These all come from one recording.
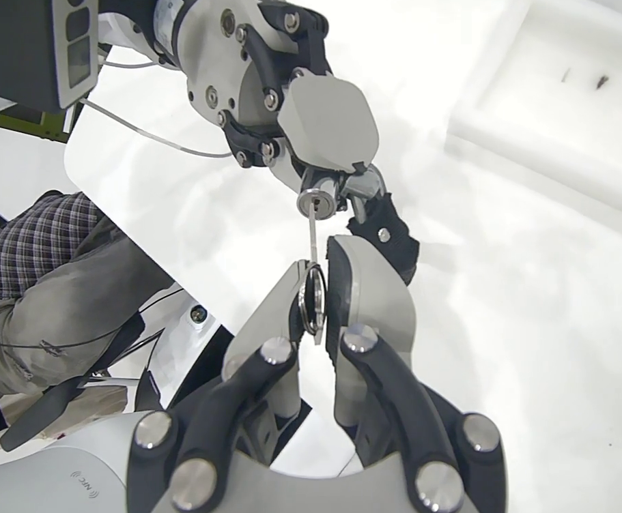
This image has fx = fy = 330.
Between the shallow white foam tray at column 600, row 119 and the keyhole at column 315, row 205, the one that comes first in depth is the keyhole.
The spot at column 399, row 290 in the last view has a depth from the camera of 98 mm.
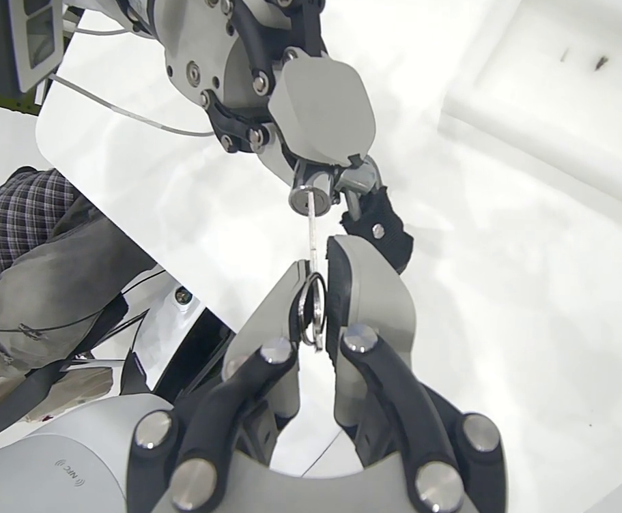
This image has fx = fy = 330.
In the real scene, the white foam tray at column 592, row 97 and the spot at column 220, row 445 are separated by 448 mm, point to point.
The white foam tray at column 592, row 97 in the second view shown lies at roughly 309 mm from the camera.
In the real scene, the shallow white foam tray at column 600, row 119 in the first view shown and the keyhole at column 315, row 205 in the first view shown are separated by 371 mm, point to point.
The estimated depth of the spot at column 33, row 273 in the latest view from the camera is 657 mm.
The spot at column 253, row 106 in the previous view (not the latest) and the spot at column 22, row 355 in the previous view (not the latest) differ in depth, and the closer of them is the spot at column 253, row 106 in the previous view (not the latest).
